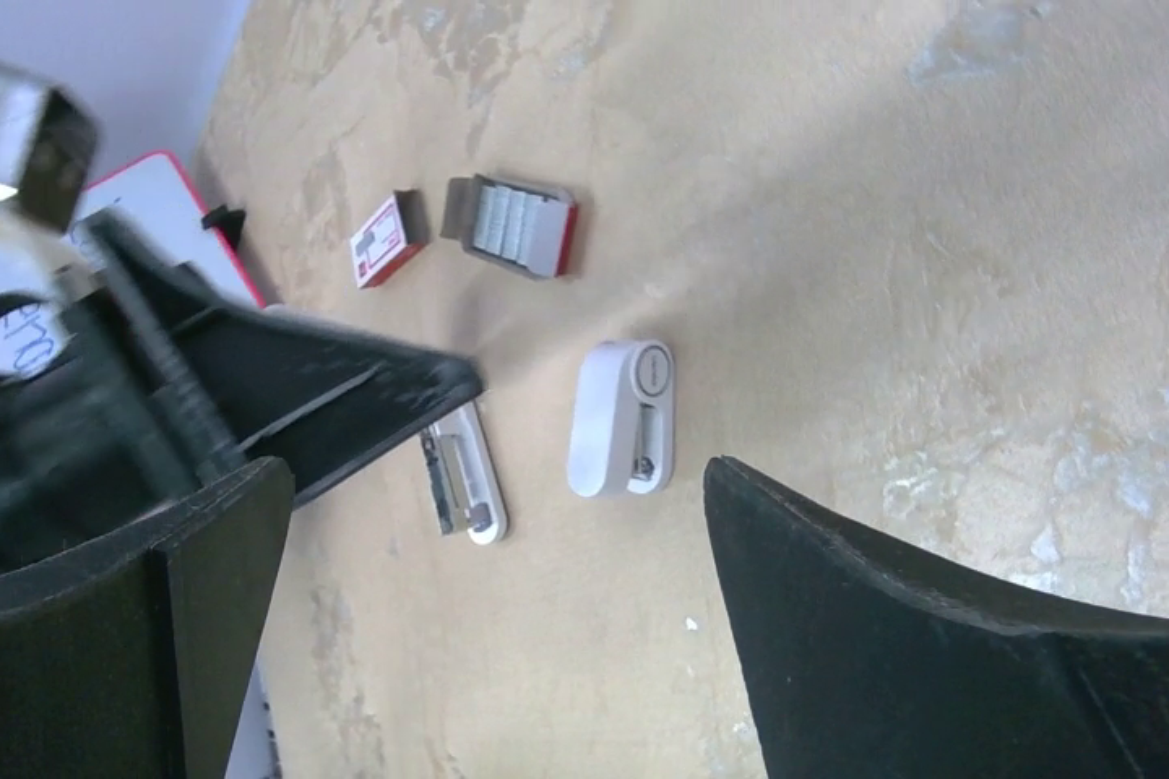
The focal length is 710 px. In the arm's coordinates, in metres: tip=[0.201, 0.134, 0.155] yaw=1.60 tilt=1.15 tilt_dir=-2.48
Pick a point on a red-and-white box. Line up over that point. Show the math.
Red-and-white box: pixel (392, 236)
Where the gripper would land: (844, 426)
Offset right in the picture ≈ -0.270 m
Offset up in the picture ≈ 0.096 m
Picture right, in the arm's axes = (cos(yaw), sin(yaw)) = (cos(1.60), sin(1.60)) = (-0.029, 1.000)
Picture up, in the arm's axes = (-sin(yaw), cos(yaw)) = (-1.000, -0.029)
Move = offset right · picture right + offset up · picture up = -0.270 · (-0.029, 1.000) + 0.096 · (-1.000, -0.029) = (-0.088, -0.273) m
Goal = tip + move = (0.201, 0.134) + (-0.088, -0.273) = (0.113, -0.139) m
Length of the move = √((-0.088)² + (-0.273)²) = 0.287 m
Already lined up (within 0.02 m)? 0.287 ≥ 0.02, so no
